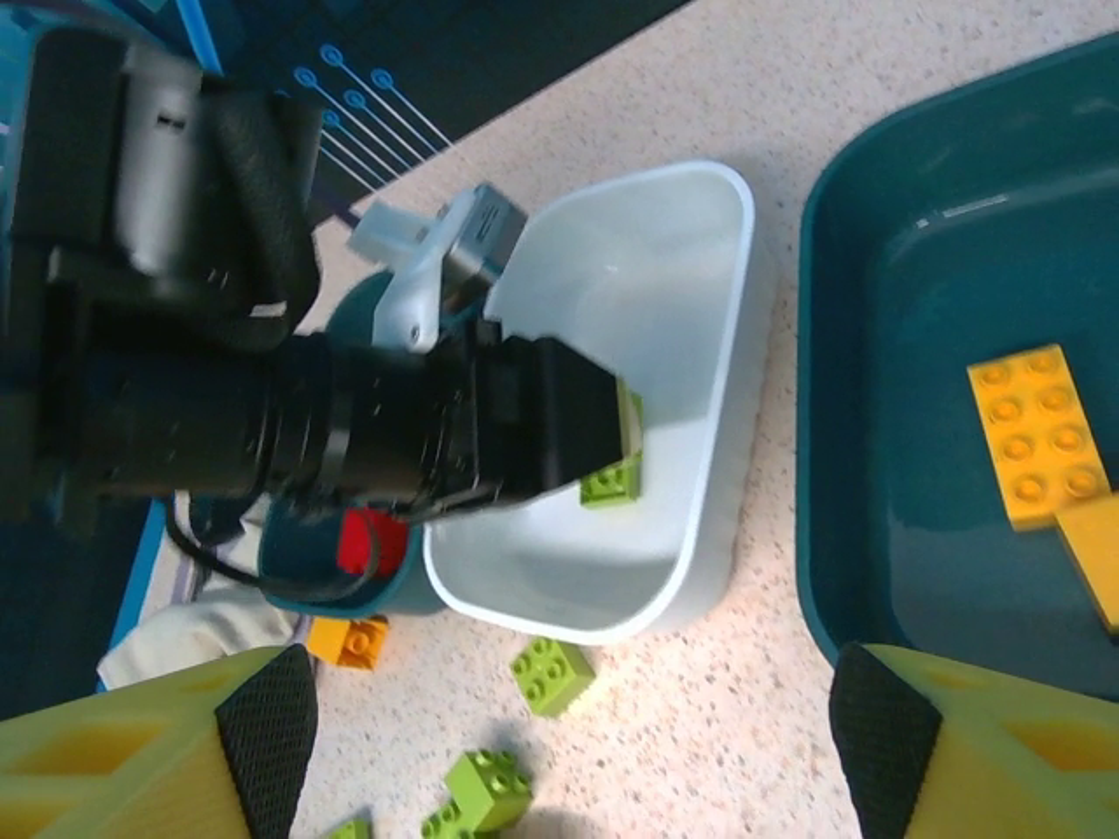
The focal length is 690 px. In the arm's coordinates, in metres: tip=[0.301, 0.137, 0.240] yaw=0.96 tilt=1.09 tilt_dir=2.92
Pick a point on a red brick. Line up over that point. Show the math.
Red brick: pixel (362, 544)
Where the gripper would land: (929, 751)
Error right in the picture ≈ -0.305 m
Error up in the picture ≈ 0.134 m
Picture right, in the arm's axes = (cos(yaw), sin(yaw)) = (cos(0.96), sin(0.96)) = (0.574, 0.819)
Picture up, in the arm's axes = (-sin(yaw), cos(yaw)) = (-0.819, 0.574)
Move = error right × picture right + error up × picture up = -0.305 × (0.574, 0.819) + 0.134 × (-0.819, 0.574) = (-0.285, -0.173) m
Target = tip + move = (0.301, 0.137) + (-0.285, -0.173) = (0.016, -0.036) m
Distance to move = √((-0.285)² + (-0.173)²) = 0.333 m
Lined up before the move (within 0.02 m)? 0.333 ≥ 0.02, so no
